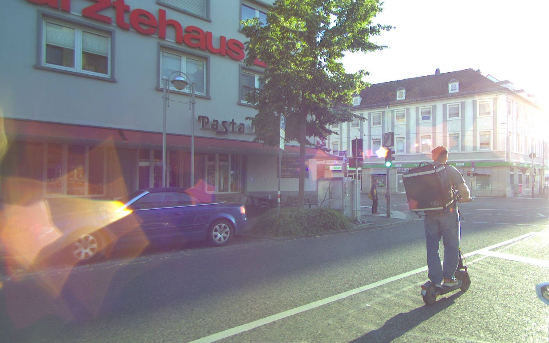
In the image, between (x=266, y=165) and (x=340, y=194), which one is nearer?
(x=340, y=194)

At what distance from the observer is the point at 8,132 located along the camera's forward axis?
21.4 ft

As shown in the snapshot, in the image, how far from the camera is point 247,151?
33.7 ft

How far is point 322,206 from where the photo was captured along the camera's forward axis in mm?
9005

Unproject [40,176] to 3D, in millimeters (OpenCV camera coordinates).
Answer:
(-7082, 86, 8454)

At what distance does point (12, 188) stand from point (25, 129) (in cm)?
212

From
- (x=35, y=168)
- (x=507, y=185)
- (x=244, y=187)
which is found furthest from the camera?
(x=507, y=185)

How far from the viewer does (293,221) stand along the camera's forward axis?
8.11 m

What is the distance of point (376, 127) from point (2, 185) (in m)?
37.0

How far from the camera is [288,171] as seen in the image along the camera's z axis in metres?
13.8

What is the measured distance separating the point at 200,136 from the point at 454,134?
32.9 metres

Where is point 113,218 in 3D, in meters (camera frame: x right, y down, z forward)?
(-3.16, 0.84, 5.46)

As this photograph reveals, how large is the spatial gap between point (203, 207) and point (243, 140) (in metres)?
5.91

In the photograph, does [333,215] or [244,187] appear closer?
[333,215]

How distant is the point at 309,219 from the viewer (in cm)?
850

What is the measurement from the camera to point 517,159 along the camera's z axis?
3246 cm

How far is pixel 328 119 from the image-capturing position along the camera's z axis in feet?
35.4

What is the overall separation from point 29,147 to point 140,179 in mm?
8823

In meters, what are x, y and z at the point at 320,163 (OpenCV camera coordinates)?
(6.20, -1.31, 40.13)

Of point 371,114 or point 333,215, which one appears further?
point 371,114

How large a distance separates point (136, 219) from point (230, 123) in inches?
273

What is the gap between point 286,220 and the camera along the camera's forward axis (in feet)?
26.4

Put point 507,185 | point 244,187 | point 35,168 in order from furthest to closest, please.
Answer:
point 507,185
point 244,187
point 35,168
